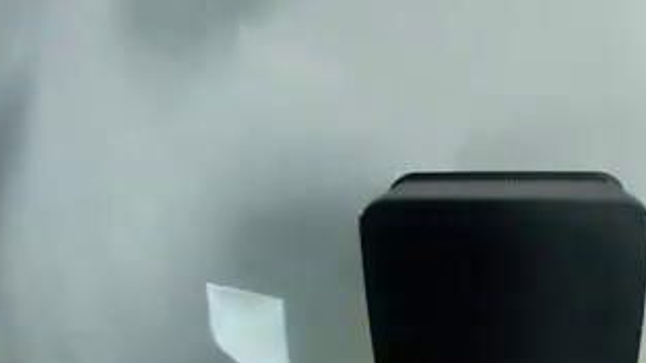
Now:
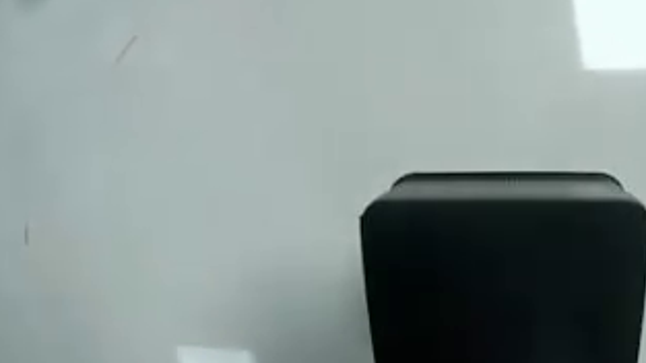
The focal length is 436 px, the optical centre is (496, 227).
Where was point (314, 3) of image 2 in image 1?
out of view
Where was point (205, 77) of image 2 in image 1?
out of view
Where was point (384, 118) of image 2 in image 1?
out of view
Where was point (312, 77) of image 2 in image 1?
out of view
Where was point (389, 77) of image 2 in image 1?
out of view
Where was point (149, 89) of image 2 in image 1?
out of view
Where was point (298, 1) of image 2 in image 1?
out of view
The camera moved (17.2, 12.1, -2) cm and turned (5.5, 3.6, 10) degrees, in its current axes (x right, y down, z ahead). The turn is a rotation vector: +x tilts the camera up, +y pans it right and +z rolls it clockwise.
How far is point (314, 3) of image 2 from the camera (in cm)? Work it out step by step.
In image 1: out of view, so can't triangulate
Depth by eye ≈ 13.0 cm
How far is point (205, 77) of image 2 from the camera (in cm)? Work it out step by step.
In image 1: out of view, so can't triangulate
Depth by eye ≈ 13.2 cm
